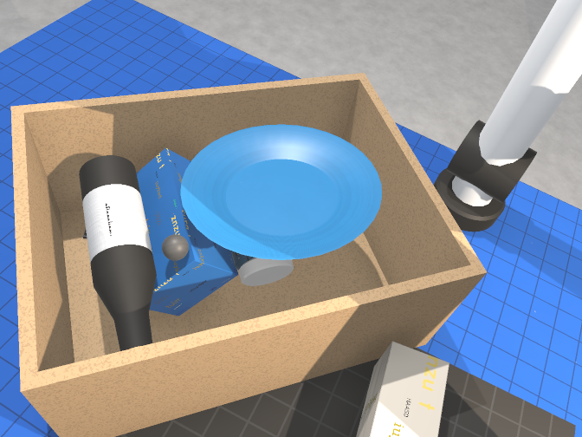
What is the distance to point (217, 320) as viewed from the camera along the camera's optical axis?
1.948ft

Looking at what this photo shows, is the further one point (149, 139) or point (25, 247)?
point (149, 139)

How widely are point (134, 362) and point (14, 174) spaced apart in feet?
0.721

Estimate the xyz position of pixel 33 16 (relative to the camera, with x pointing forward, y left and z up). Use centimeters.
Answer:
(189.1, 94.3, 74.1)

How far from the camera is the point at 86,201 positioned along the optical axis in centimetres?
53.4

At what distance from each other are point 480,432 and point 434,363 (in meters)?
0.114

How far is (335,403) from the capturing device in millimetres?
557

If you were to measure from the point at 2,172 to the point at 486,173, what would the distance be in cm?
63.5

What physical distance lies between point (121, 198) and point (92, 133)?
9.5 cm

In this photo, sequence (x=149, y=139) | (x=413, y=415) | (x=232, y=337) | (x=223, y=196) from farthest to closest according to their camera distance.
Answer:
(x=149, y=139), (x=223, y=196), (x=413, y=415), (x=232, y=337)

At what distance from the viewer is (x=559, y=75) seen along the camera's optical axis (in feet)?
1.709

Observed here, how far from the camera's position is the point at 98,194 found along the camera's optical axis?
52.8 cm

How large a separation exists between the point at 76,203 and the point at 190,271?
0.223m

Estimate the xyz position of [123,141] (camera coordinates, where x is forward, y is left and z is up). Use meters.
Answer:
(0.592, 0.193, 0.088)

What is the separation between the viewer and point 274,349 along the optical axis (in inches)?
18.09

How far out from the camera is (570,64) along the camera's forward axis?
1.668ft

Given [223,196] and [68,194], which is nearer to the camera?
[223,196]

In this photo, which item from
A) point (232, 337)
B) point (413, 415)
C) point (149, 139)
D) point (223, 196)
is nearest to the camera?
point (232, 337)

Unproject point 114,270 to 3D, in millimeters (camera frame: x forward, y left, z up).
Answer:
(484, 166, -48)

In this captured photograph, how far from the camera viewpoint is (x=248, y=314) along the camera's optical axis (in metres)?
0.604

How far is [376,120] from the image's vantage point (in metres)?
0.609

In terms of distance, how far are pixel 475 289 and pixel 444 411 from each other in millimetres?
177
